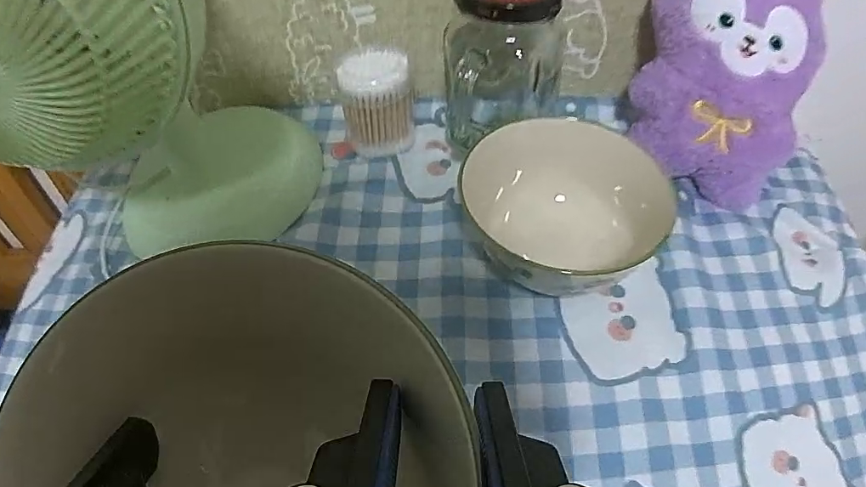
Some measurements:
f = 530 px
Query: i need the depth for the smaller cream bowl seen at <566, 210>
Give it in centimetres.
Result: 33.2 centimetres, roughly.
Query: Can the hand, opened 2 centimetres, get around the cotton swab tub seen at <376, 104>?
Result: no
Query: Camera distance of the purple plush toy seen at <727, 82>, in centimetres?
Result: The depth is 30.2 centimetres.
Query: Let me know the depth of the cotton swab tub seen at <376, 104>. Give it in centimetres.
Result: I'd say 36.3 centimetres.
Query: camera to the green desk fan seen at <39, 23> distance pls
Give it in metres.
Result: I'd say 0.146 metres.
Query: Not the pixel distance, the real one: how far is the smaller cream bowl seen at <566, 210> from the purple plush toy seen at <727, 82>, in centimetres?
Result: Around 14.8 centimetres.
